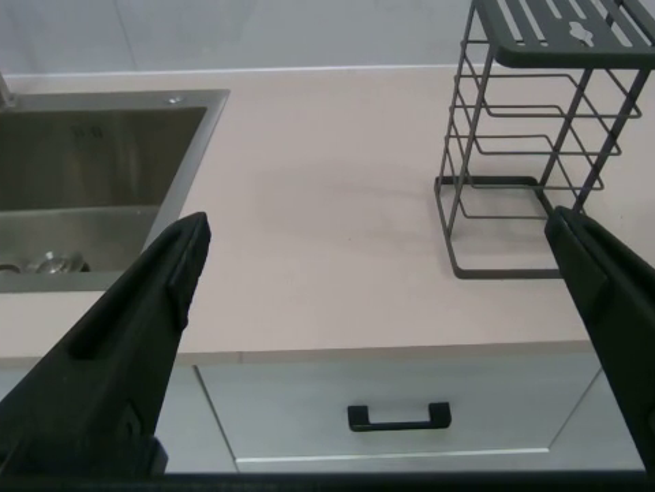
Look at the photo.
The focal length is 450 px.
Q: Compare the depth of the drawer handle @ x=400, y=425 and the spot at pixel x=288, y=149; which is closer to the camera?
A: the drawer handle @ x=400, y=425
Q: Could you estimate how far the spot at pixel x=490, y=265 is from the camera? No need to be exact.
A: 403 mm
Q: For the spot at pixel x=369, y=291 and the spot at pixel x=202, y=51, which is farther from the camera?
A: the spot at pixel x=202, y=51
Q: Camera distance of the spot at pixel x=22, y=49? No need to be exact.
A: 745 mm
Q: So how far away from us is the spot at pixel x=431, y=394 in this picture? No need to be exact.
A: 410 mm
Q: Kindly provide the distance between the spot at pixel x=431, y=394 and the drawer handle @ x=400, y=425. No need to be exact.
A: 54 mm
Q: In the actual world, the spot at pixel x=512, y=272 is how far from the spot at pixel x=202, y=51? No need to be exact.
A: 624 mm
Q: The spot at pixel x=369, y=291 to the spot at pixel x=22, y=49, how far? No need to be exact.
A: 732 mm
